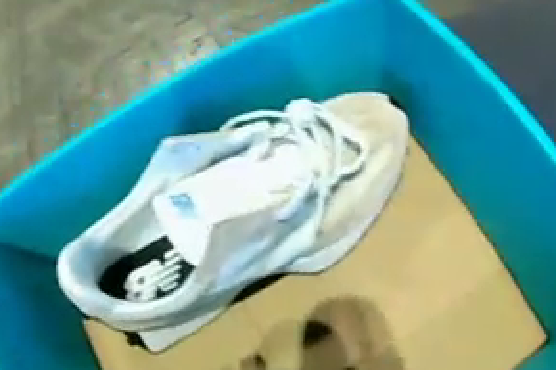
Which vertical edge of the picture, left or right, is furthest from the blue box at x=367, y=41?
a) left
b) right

a

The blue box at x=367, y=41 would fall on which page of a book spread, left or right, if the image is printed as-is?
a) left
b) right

b

